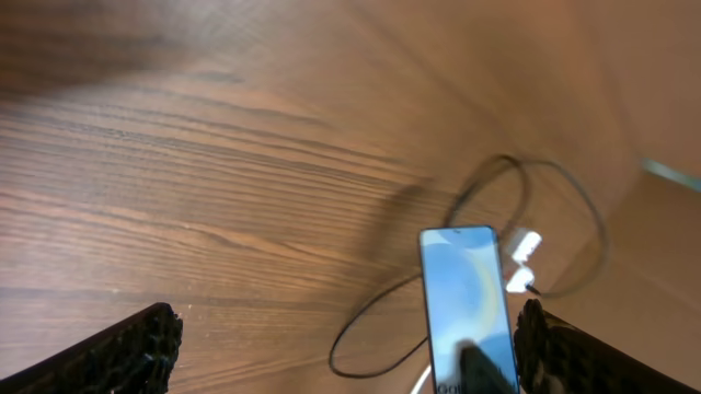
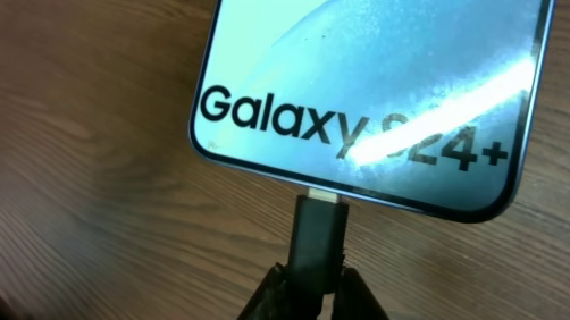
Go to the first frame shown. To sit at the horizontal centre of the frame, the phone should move left.
